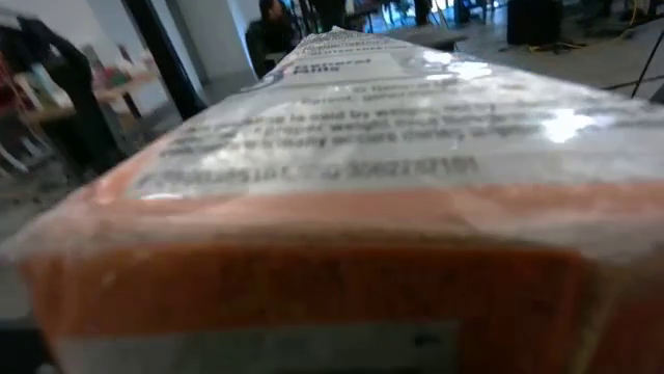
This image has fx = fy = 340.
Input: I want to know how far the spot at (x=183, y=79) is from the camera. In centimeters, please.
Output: That's 71.3 centimeters.
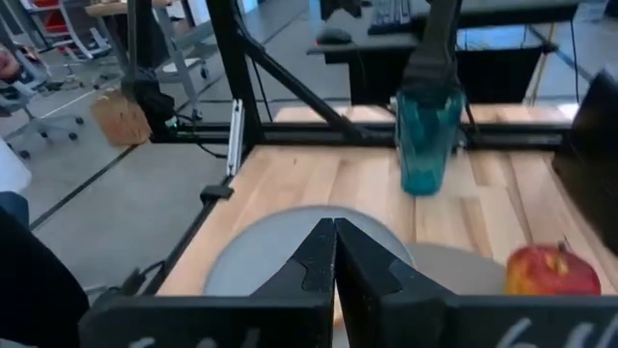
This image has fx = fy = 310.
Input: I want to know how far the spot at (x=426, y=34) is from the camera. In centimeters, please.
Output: That's 50.1 centimeters.
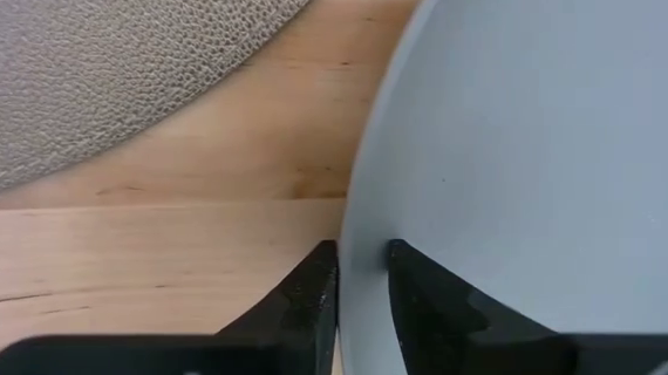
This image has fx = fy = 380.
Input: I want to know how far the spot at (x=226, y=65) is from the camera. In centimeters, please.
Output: That's 8.7 centimeters.
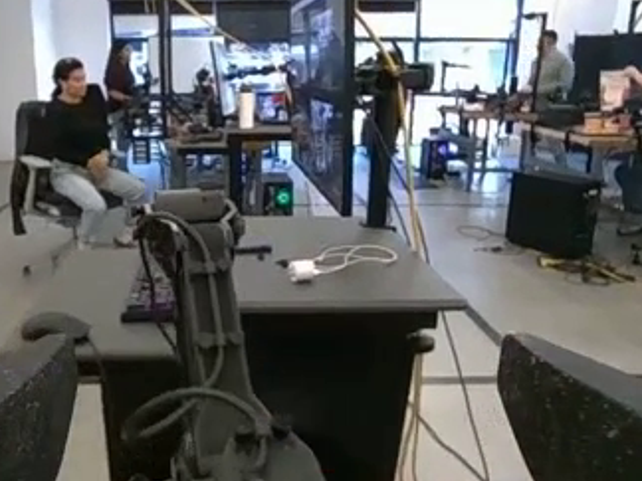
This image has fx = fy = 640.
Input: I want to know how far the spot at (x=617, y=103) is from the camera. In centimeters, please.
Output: That's 486.6 centimeters.
